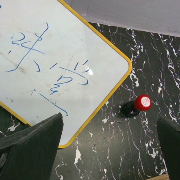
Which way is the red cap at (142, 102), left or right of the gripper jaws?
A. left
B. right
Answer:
B
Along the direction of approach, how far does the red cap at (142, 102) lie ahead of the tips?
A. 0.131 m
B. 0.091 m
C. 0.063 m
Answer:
A
